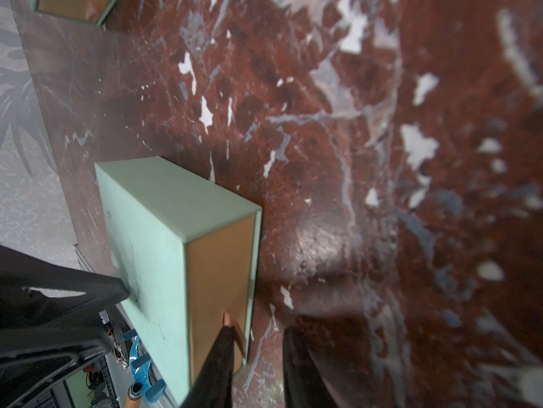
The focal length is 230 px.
The lateral correction needed for the marble at (334, 108) is to the right.
The lateral correction needed for the mint cardboard drawer box at (183, 228) is to the left.
In the gripper's frame, the marble at (334, 108) sits relative to its pointing line, up or down, at 3 inches up.
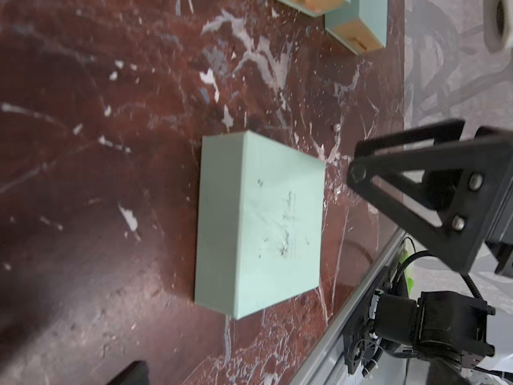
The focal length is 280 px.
The lateral correction needed for the box at (262, 183) is to the left.
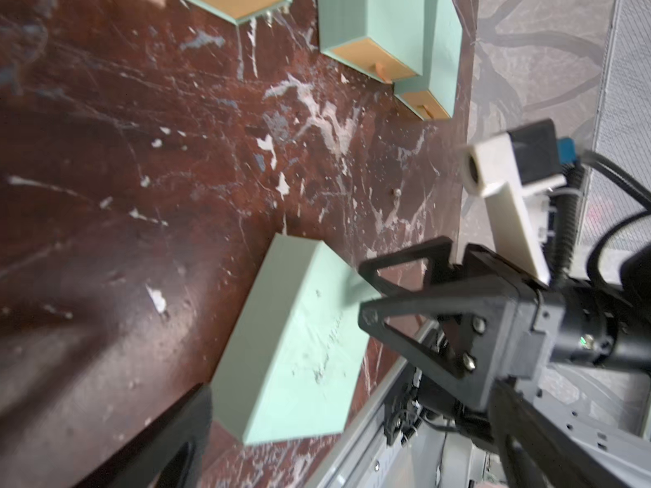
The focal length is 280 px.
The lateral correction needed for the box at (371, 26) is to the right.
